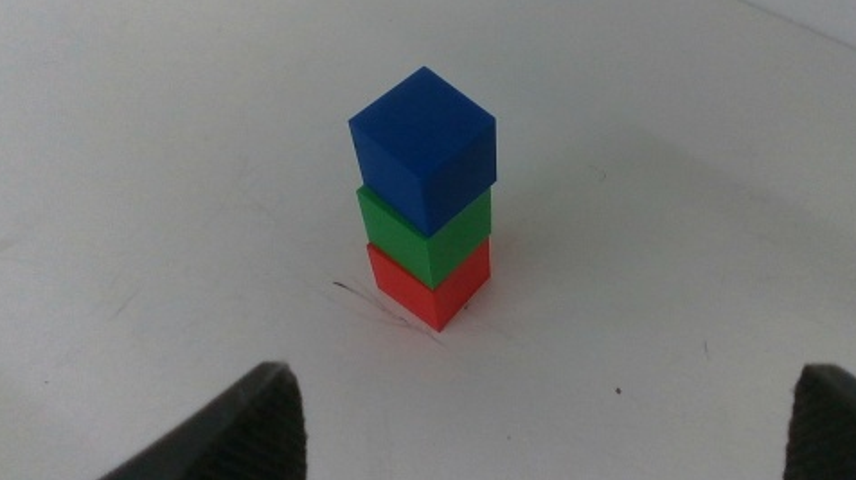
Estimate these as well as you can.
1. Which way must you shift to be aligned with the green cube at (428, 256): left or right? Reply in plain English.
The green cube at (428, 256) is positioned to the gripper's left.
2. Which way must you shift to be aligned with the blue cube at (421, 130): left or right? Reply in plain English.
The blue cube at (421, 130) is positioned to the gripper's left.
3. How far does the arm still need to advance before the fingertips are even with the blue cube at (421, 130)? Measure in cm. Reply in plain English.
The gripper's remaining advance to be level with the blue cube at (421, 130) is 26.6cm.
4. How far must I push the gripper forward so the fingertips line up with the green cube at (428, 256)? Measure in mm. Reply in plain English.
To be level with the green cube at (428, 256), the gripper must still advance 280mm.
